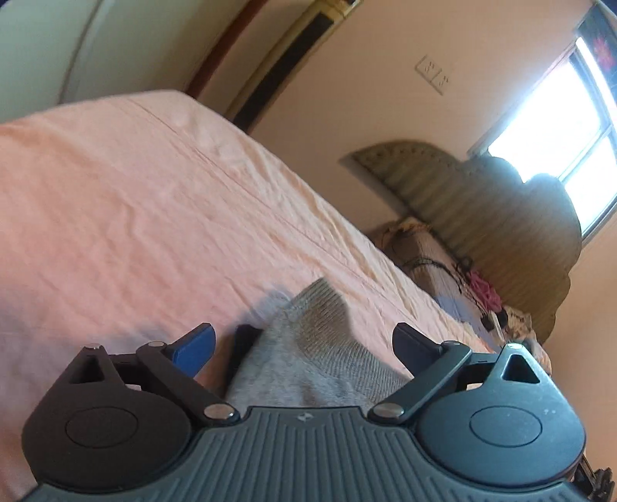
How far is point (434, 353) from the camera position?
97 mm

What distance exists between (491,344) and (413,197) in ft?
2.350

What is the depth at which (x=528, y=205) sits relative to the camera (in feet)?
3.723

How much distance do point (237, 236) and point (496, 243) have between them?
1.455 meters

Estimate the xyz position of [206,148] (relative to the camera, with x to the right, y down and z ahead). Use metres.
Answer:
(-0.134, -0.148, 0.360)

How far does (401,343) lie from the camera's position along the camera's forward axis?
0.126 meters

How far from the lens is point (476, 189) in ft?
3.774

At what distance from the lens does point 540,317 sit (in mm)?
1484

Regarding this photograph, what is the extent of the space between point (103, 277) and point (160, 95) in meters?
0.359

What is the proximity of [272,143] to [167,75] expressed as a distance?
533mm

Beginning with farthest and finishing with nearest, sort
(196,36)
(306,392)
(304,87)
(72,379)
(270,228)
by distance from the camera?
1. (304,87)
2. (196,36)
3. (270,228)
4. (306,392)
5. (72,379)

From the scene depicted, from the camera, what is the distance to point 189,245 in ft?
0.781

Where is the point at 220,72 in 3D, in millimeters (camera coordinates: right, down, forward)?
(-362, -804, 1033)

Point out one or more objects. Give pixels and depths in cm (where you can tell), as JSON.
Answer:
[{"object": "green padded headboard", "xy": [482, 201], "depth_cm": 117.4}, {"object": "pink bedsheet", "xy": [135, 216], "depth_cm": 21.2}, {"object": "grey knit garment", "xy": [316, 348]}]

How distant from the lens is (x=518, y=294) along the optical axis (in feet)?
4.639

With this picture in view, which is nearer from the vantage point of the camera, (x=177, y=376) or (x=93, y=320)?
(x=177, y=376)

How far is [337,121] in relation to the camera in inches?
43.24

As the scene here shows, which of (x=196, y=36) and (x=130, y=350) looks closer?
(x=130, y=350)
